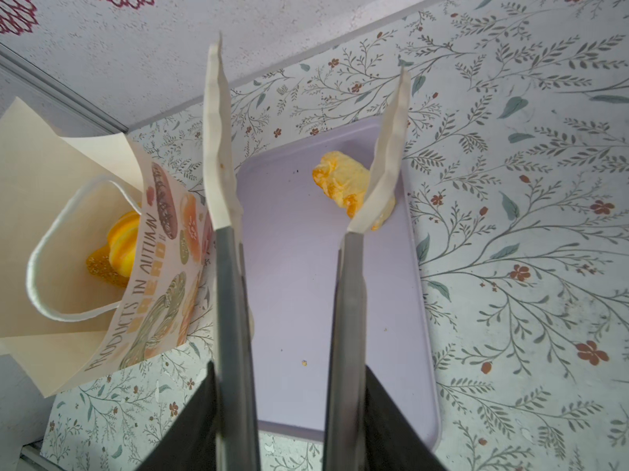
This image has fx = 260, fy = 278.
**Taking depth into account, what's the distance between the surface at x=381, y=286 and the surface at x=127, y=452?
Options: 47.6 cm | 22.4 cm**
47.6 cm

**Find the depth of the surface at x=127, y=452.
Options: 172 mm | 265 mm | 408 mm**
408 mm

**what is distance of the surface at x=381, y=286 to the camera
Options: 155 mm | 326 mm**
326 mm

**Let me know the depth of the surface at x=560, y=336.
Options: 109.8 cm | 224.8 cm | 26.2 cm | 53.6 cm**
26.2 cm

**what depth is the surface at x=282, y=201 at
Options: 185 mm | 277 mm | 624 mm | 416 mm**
416 mm

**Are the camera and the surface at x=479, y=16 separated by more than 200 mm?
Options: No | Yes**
Yes

